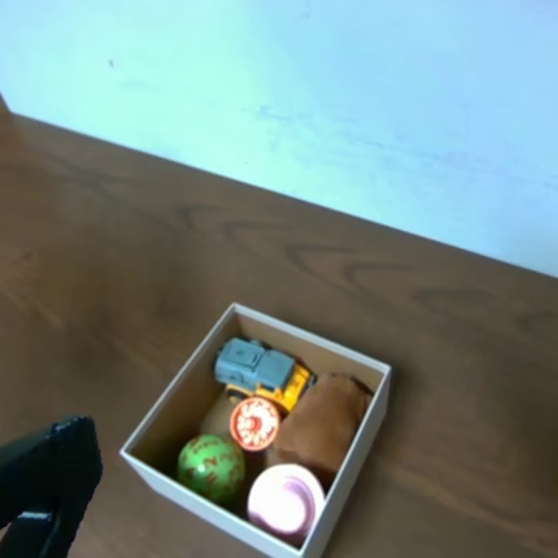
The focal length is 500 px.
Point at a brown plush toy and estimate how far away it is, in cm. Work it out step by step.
Position in the image: (320, 427)
Opposite edges: (293, 411), (352, 438)
Size in the image = sqrt((352 - 293)^2 + (438 - 411)^2) = 65 px
Physical size ≈ 6.2 cm
Depth = focal length * physical size / size in the image = 500 * 6.2 / 65 = 47.7 cm
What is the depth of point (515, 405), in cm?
57.0
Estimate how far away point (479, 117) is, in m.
0.567
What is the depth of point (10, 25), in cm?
81.6
